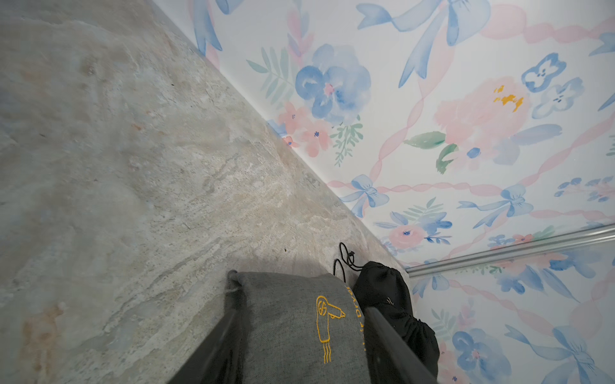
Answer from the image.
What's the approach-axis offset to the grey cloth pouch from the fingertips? roughly 125 millimetres
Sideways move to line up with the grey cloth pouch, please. right 2 millimetres
